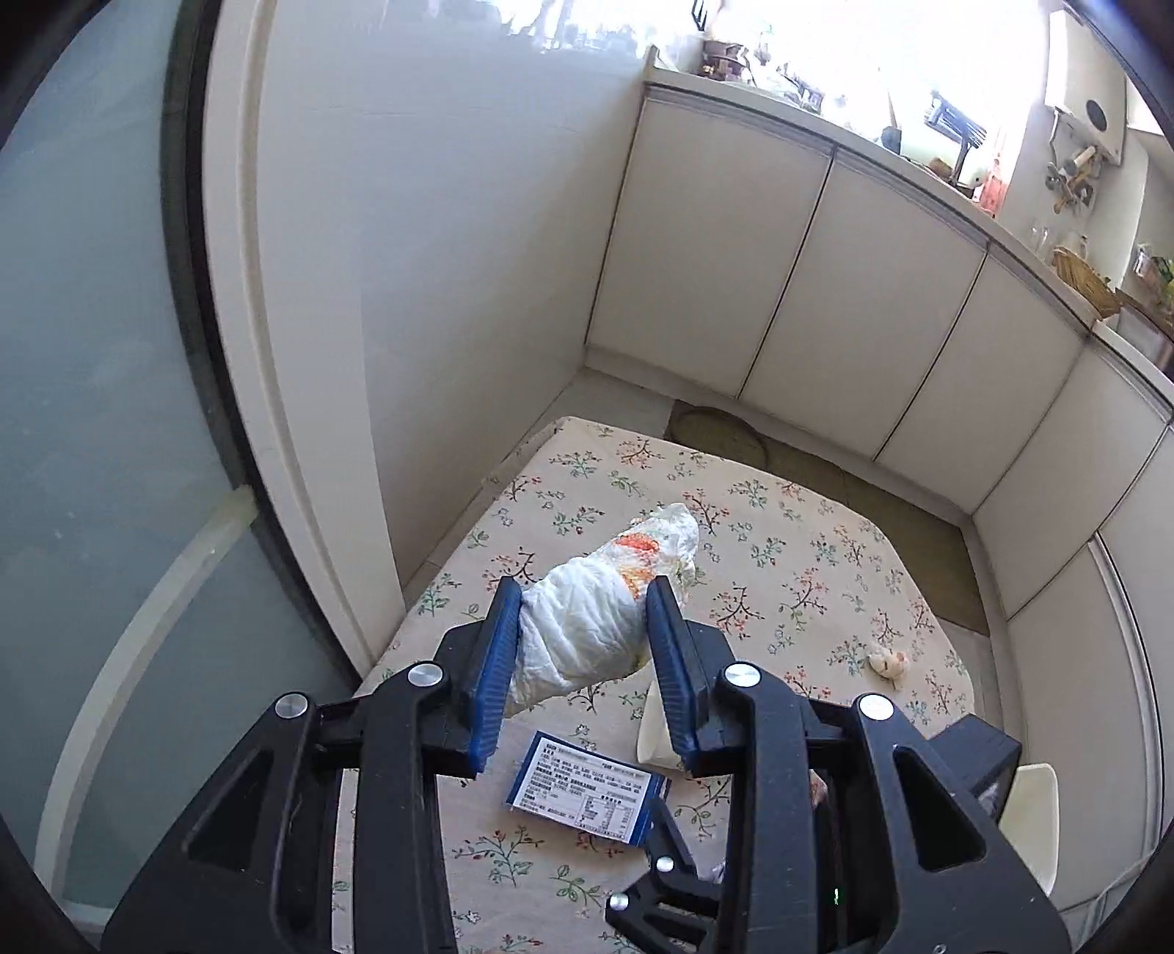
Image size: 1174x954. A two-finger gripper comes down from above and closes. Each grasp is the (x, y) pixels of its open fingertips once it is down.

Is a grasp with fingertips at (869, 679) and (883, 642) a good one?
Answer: Yes

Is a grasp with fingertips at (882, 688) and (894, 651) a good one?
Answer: Yes

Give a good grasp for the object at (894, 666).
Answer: [[861, 647], [903, 685]]

